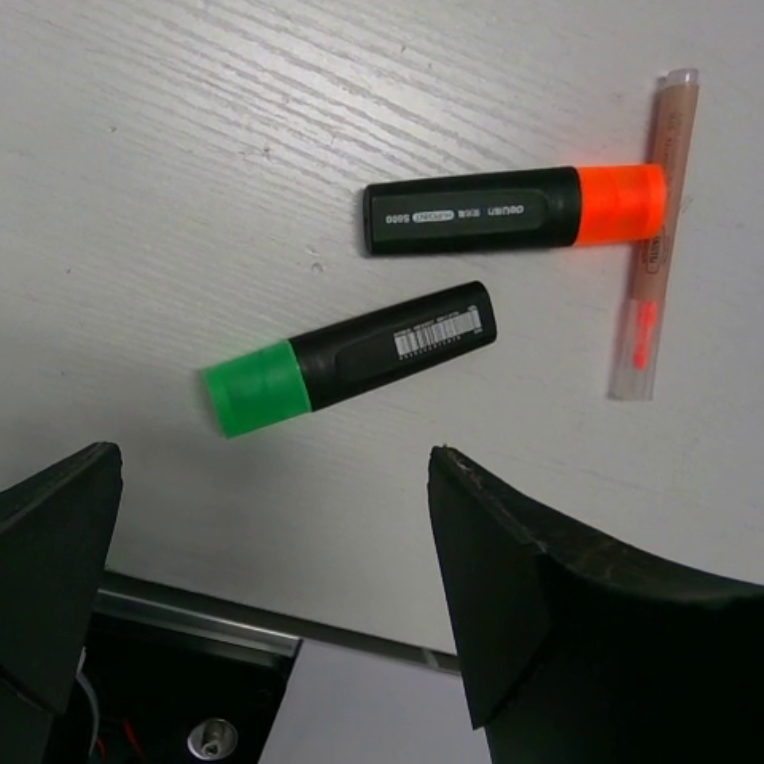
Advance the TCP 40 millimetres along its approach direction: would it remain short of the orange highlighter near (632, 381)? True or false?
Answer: True
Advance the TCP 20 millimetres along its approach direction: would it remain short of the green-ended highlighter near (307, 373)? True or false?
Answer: True
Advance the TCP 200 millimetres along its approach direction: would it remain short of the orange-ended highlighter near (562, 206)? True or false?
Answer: False
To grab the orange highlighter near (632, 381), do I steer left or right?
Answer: Right
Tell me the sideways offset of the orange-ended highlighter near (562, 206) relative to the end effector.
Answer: 9.6 centimetres to the right
